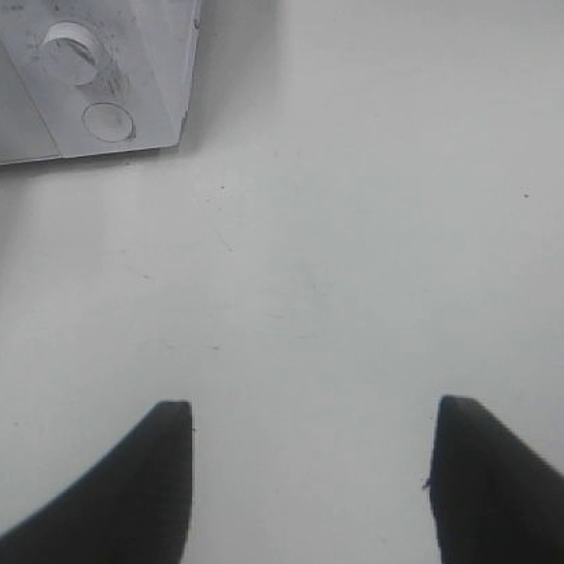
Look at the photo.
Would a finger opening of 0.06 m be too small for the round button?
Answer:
no
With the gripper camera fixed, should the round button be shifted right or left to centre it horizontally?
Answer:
right
